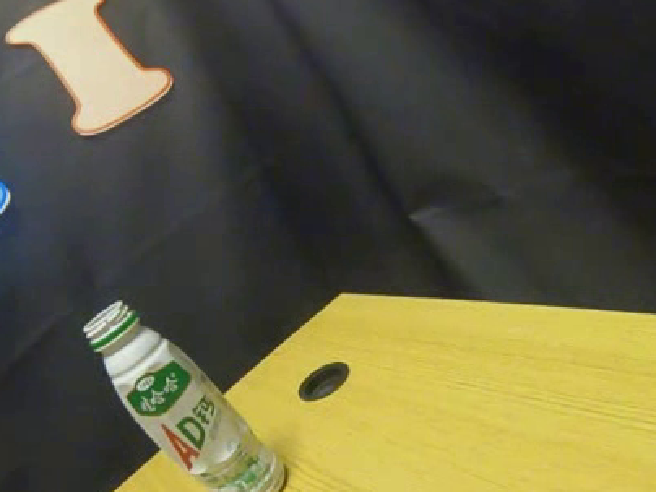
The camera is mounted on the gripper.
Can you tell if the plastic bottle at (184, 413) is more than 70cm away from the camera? No.
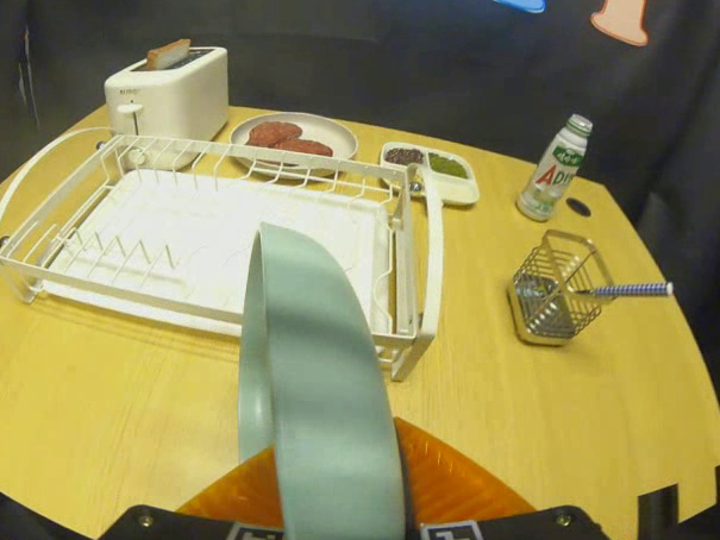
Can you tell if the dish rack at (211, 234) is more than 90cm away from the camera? No.
